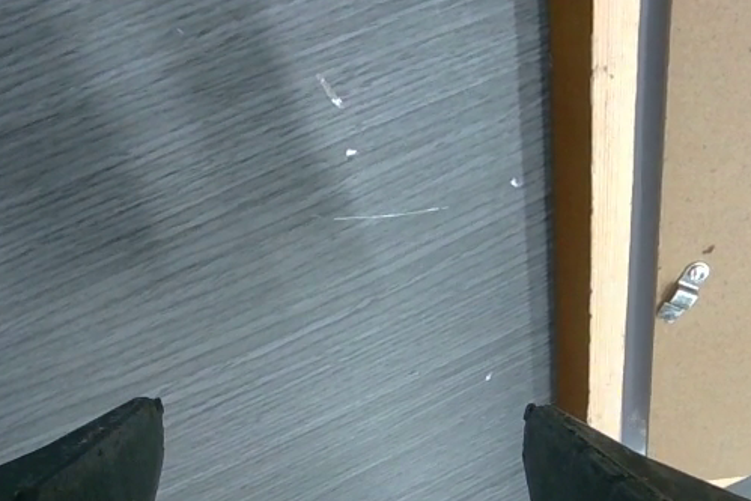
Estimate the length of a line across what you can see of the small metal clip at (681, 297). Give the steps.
Real size ≈ 2.4 cm
Endpoints: (666, 321), (704, 263)
Size in the image = √((704 - 666)² + (321 - 263)²) = 69 px
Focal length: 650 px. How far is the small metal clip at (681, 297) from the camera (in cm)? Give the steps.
Distance = focal length · real size / size in the image = 650 · 2.4 / 69 = 22.6 cm
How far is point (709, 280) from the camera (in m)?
0.23
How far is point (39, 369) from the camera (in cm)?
18.3
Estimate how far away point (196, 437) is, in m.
0.21
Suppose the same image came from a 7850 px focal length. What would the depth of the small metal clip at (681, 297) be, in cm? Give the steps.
Distance = focal length · real size / size in the image = 7850 · 2.4 / 69 = 273.0 cm
